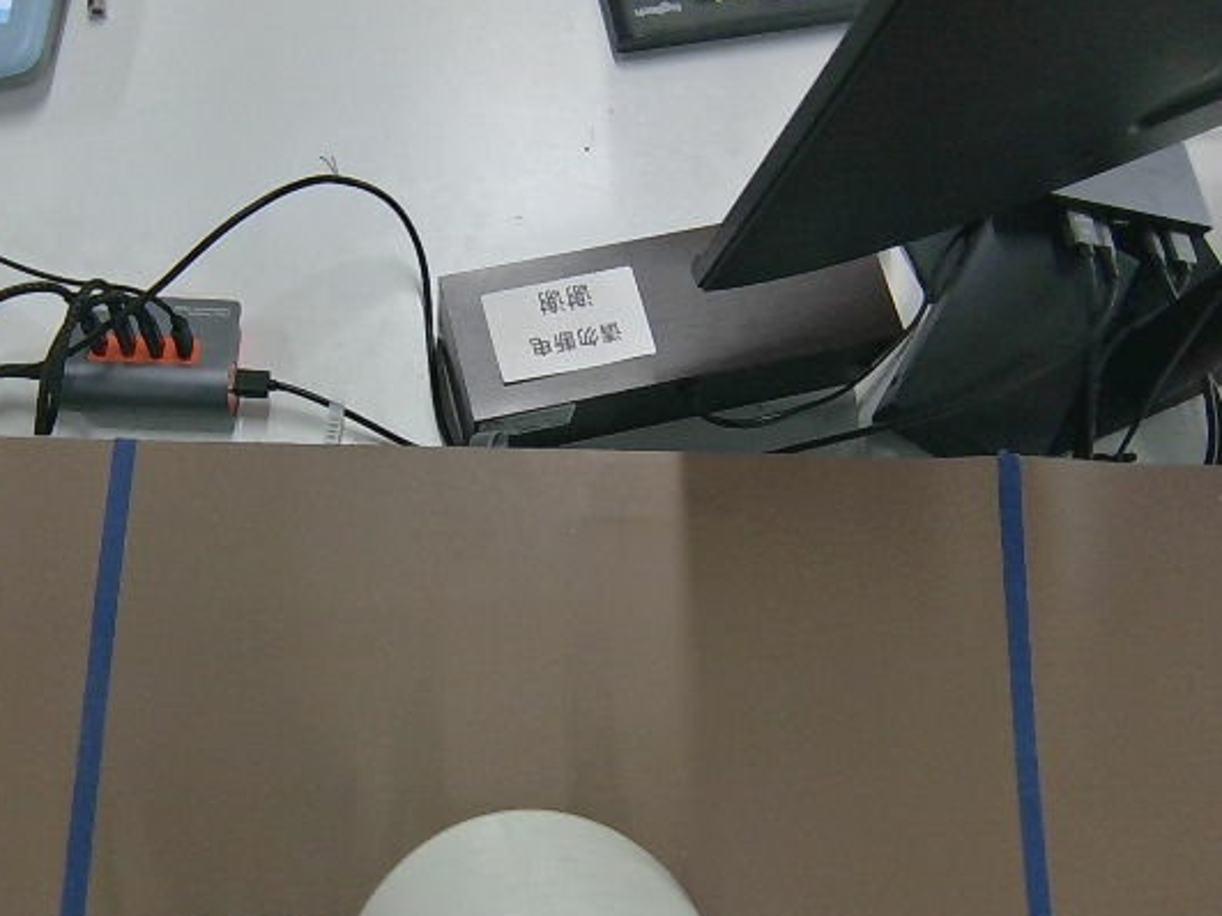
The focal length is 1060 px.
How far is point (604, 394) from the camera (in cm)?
53.0
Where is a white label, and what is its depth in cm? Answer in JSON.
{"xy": [569, 325], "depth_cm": 53.6}
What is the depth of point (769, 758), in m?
0.456
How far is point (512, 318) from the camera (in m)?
0.536
